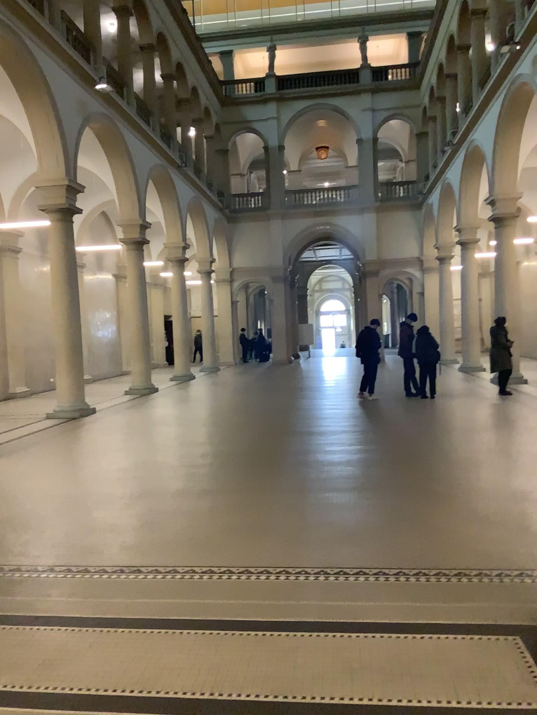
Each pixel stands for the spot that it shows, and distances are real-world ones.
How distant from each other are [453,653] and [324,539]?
5.22 feet

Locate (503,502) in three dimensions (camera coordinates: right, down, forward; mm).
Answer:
(1895, 1230, 4758)

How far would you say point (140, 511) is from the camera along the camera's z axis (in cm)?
496

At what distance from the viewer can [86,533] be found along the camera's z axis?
4.51 m

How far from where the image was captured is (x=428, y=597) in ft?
11.1

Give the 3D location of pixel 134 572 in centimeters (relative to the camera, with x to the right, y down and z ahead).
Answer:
(-87, 146, 387)

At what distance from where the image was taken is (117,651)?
2955 mm

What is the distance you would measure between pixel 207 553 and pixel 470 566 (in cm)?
175

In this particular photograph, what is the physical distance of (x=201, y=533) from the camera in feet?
14.8

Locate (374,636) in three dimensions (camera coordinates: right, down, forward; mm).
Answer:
(543, 1454, 2998)

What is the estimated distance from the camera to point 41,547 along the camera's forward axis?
4.28m

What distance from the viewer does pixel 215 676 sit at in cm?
268

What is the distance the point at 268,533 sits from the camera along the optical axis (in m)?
4.48

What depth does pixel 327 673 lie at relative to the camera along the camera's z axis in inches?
105
